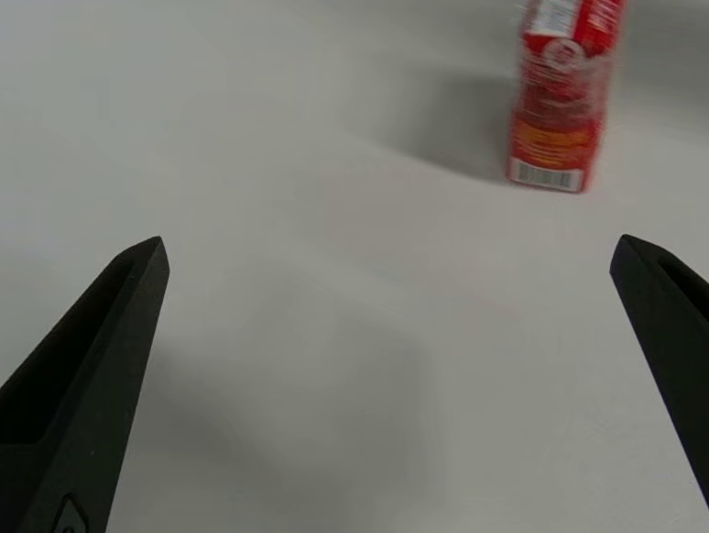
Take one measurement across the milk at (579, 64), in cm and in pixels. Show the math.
Actual size ≈ 3.1 cm
Endpoints: (520, 54), (613, 71)
Size in pixels = √((613 - 520)² + (71 - 54)²) = 95 px
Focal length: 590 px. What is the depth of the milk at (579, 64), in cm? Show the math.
Depth = focal length × actual size / size in pixels = 590 × 3.1 / 95 = 19.3 cm
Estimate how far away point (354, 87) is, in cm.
30.7
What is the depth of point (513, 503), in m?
0.215
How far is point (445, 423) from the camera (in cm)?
23.2
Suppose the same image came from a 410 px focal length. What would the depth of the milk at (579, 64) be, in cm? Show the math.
Depth = focal length × actual size / size in pixels = 410 × 3.1 / 95 = 13.4 cm
